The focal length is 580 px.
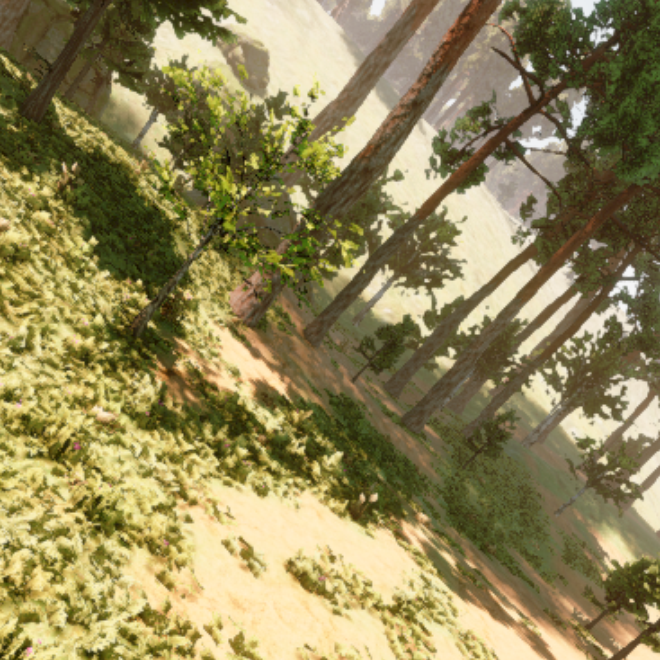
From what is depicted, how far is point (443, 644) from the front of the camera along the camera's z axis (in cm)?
998

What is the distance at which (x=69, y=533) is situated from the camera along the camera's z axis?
5647mm

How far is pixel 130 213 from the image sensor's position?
15.4m

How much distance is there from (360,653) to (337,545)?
120 inches

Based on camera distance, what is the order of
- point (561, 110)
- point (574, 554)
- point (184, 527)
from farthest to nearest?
point (574, 554)
point (561, 110)
point (184, 527)

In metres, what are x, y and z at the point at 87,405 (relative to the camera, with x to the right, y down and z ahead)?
(-3.80, 1.19, 8.42)

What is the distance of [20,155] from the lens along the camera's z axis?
12.4 meters

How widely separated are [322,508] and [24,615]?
810cm

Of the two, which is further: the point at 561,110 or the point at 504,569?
the point at 561,110

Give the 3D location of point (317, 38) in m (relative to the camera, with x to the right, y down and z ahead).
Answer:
(-2.35, -36.62, 77.80)

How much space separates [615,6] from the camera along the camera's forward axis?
67.5ft

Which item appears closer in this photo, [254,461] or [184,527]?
[184,527]

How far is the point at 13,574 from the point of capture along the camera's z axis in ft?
15.2

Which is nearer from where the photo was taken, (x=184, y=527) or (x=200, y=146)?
(x=184, y=527)

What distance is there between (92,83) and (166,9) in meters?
16.9

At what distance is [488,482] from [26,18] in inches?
1249

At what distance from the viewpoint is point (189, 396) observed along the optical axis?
11337mm

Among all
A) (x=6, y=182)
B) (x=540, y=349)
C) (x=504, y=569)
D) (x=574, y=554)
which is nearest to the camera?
(x=6, y=182)

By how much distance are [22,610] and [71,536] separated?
1303 millimetres

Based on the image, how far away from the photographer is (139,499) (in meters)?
7.35

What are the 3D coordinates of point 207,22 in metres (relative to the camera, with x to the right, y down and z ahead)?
(-3.38, -8.11, 15.84)

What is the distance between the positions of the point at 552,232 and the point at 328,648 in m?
28.4

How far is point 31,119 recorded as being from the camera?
1395cm
